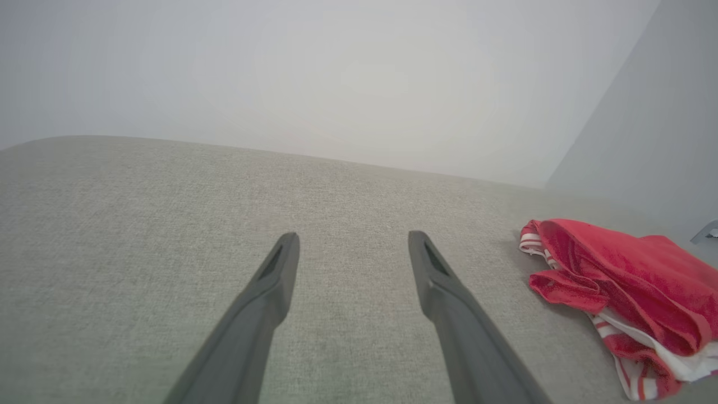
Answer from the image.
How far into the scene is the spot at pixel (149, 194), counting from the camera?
263 mm
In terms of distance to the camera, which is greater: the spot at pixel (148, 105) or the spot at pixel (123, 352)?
the spot at pixel (148, 105)
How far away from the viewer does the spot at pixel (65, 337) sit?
146 mm
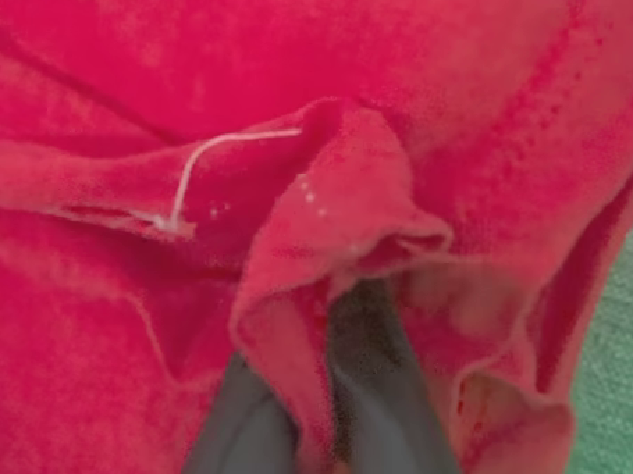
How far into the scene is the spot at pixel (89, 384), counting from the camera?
114 mm
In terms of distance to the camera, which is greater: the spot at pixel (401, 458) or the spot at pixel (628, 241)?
the spot at pixel (628, 241)
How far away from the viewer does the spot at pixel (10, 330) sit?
118 mm
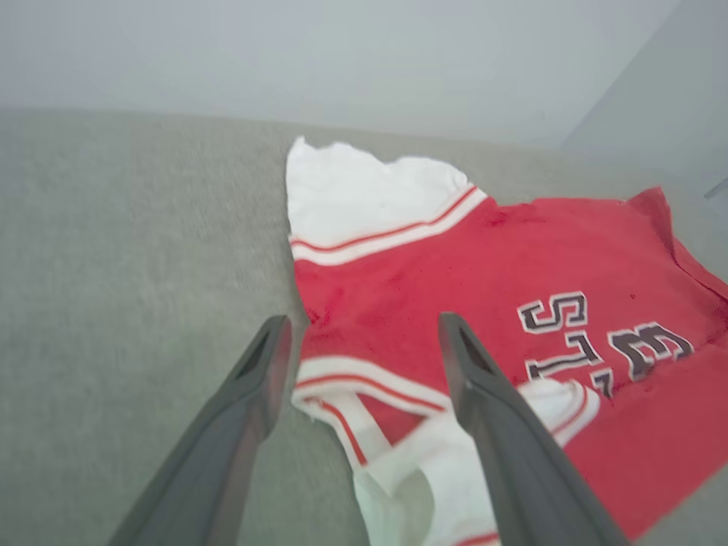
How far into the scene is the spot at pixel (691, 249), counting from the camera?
391 mm
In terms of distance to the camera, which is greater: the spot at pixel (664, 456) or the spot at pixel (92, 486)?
the spot at pixel (664, 456)
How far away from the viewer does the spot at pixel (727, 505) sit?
237 mm
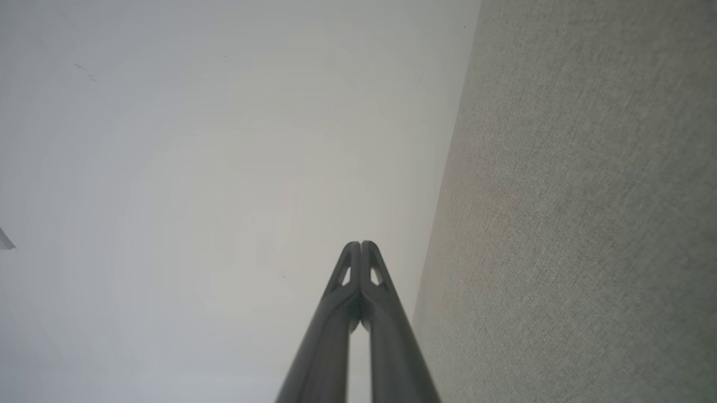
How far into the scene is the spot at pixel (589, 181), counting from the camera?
153 mm
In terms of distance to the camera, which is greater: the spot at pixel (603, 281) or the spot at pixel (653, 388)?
the spot at pixel (603, 281)
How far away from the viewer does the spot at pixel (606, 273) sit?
143 mm
